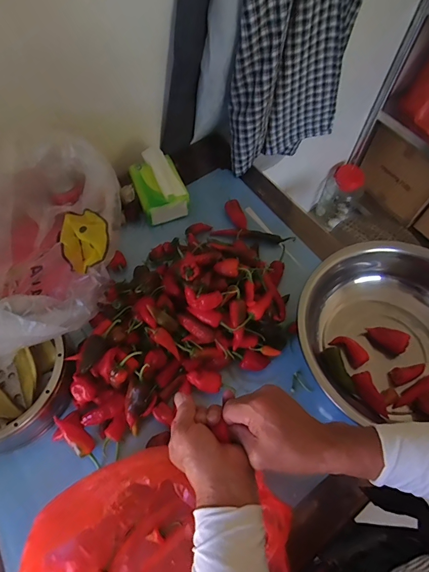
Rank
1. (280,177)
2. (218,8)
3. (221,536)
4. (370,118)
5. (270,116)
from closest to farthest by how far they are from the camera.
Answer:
(221,536), (218,8), (270,116), (370,118), (280,177)

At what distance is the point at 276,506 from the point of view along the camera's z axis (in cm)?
51.9

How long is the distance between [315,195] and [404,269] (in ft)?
3.621

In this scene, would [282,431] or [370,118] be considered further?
[370,118]

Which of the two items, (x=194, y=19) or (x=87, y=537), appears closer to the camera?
(x=87, y=537)

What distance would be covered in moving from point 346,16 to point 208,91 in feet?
0.988

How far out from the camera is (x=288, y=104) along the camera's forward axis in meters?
0.833

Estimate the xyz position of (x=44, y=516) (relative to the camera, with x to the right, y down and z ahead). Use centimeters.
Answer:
(-21.3, 28.9, 45.8)

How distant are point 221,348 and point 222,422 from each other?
0.233 metres

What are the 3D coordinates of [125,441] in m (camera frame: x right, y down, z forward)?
(-0.144, 0.251, 0.592)

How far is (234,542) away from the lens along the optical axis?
326mm

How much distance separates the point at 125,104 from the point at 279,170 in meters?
0.973

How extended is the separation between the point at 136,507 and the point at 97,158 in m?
0.567

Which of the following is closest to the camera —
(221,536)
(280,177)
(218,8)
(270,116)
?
(221,536)

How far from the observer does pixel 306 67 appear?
774 millimetres

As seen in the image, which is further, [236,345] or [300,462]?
[236,345]

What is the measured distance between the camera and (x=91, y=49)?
0.836 metres

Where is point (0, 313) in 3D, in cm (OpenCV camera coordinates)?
(-28.4, 3.7, 48.4)

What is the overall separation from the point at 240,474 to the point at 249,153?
696 millimetres

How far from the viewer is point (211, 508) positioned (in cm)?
34.4

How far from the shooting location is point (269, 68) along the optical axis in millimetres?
699

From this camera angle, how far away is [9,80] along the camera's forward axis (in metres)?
0.888

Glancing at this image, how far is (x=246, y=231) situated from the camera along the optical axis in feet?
2.609
